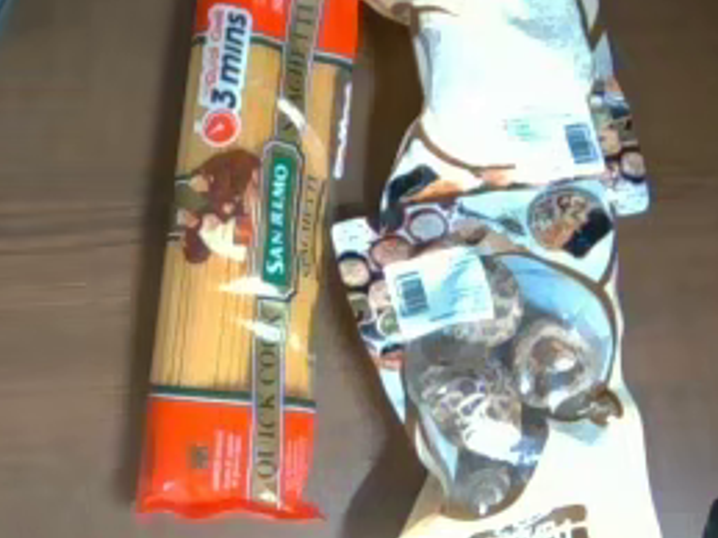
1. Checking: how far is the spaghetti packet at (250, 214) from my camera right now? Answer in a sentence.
The depth at the spaghetti packet at (250, 214) is 44.2cm.
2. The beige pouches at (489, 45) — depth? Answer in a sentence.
The depth of the beige pouches at (489, 45) is 49.3cm.
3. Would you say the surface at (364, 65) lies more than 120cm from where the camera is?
no
